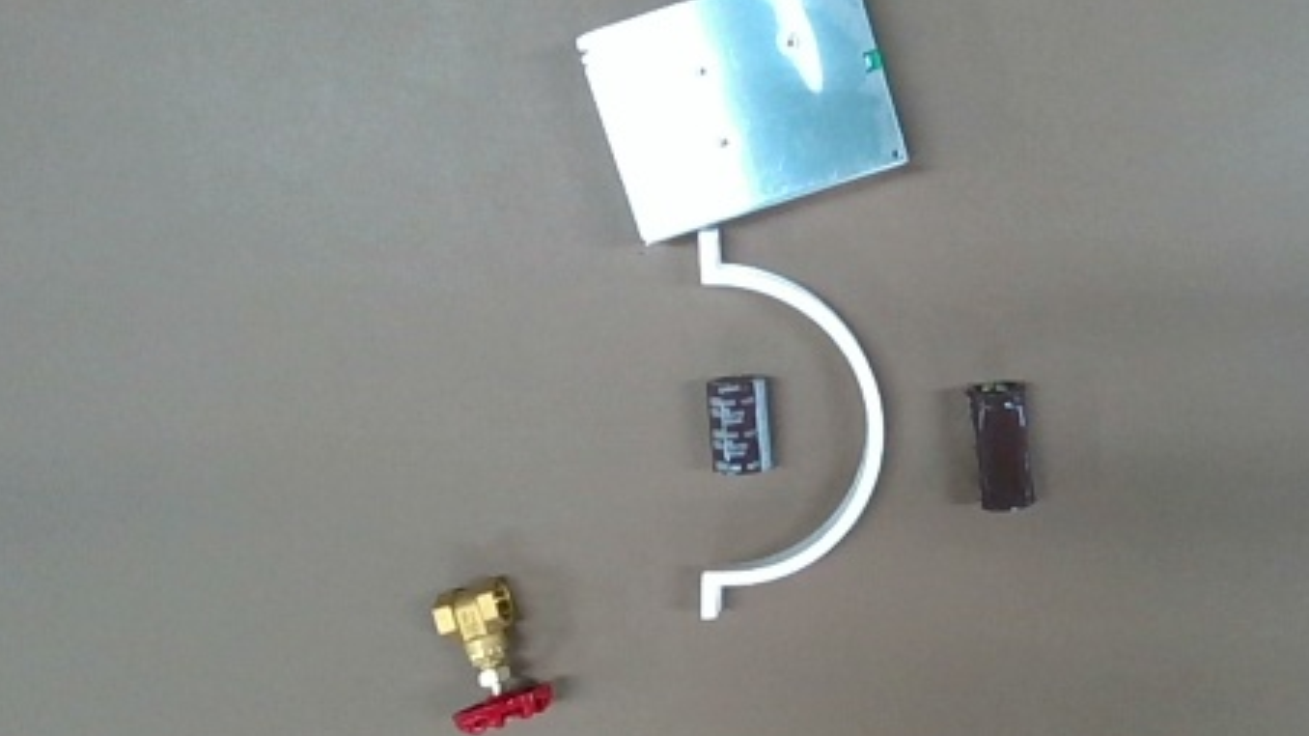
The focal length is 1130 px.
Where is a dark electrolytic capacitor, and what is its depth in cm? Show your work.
Position in the image: (1000, 410)
Endpoints: (994, 384), (1012, 508)
Span in the image = √((1012 − 994)² + (508 − 384)²) = 125 px
Physical span ≈ 6.2 cm
Distance = focal length × physical span ÷ span in the image = 1130 × 6.2 ÷ 125 = 56.0 cm
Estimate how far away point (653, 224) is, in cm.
52.5
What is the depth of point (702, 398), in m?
0.580
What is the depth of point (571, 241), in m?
0.565
